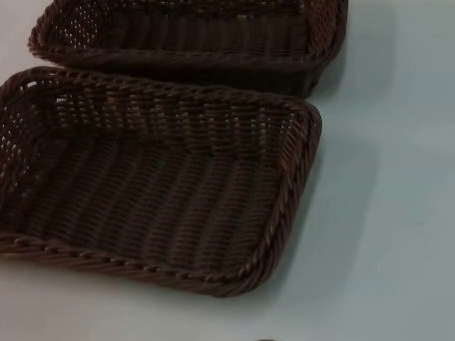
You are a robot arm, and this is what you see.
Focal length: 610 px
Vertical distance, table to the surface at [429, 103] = 0.00 m
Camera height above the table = 0.38 m
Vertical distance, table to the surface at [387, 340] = 0.00 m
